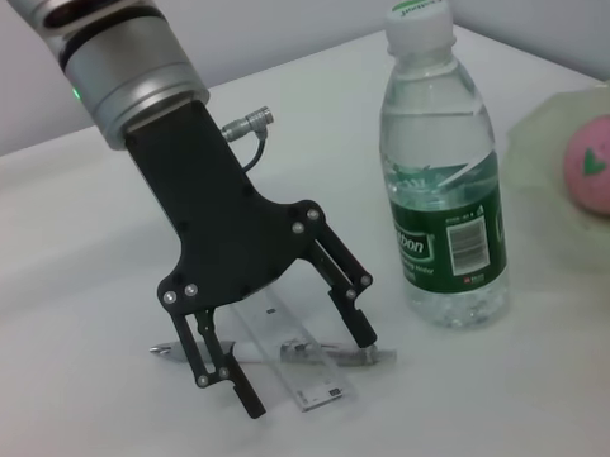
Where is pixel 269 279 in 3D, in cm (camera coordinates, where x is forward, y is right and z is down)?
(35.2, -1.6, 2.3)

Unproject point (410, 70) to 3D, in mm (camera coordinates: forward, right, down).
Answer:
(364, 50, -76)

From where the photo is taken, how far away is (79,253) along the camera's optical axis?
1.993ft

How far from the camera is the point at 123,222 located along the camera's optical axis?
2.085 ft

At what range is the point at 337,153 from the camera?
0.658 meters

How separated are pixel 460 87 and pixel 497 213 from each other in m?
0.073

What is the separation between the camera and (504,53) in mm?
769

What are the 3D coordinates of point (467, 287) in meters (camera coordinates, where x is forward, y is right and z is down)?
(0.407, 0.087, 0.032)

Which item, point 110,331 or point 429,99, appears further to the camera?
point 110,331

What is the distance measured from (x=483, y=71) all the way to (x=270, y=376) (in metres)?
0.434

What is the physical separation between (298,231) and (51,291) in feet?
0.925

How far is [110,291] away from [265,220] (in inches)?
9.36

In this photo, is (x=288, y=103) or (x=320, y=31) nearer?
(x=288, y=103)

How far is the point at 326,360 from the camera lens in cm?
43.2

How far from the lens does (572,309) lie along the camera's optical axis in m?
0.425

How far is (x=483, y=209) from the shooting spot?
1.268ft

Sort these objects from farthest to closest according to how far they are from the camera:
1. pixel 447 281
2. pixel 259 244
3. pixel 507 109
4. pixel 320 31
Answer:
1. pixel 320 31
2. pixel 507 109
3. pixel 447 281
4. pixel 259 244

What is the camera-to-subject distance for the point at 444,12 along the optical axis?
13.67 inches

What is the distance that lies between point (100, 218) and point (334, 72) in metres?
0.313

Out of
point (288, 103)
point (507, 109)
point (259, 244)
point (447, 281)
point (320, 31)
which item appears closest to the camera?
point (259, 244)

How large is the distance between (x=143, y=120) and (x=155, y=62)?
0.084 ft

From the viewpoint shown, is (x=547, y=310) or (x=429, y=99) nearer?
(x=429, y=99)

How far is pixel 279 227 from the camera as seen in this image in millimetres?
350
